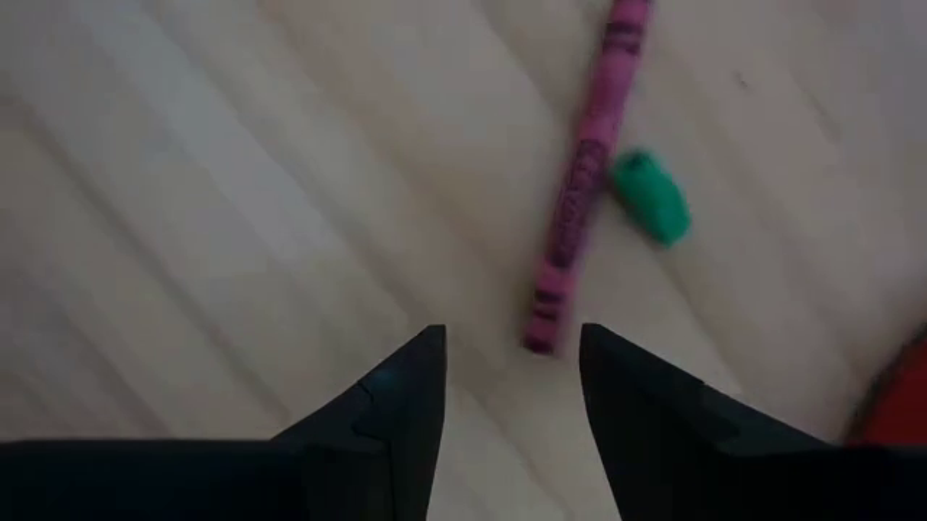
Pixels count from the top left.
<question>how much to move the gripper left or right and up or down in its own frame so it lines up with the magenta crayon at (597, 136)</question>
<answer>Right 0.02 m, up 0.04 m.</answer>
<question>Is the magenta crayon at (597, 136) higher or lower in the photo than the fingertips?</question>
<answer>Higher.</answer>
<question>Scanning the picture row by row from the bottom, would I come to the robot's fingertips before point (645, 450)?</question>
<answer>No.</answer>
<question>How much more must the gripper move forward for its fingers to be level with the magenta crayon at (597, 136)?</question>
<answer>0.02 m.</answer>
